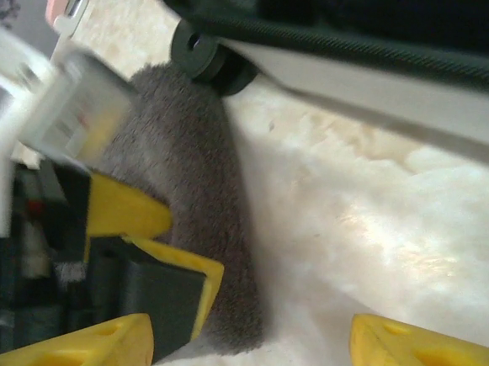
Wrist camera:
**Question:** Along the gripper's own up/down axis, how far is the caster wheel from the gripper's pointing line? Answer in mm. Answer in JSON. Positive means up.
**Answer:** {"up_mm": 62}

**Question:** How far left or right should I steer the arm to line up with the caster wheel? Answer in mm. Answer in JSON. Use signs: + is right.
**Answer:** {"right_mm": -28}

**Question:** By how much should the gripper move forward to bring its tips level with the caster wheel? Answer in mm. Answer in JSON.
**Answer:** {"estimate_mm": 184}

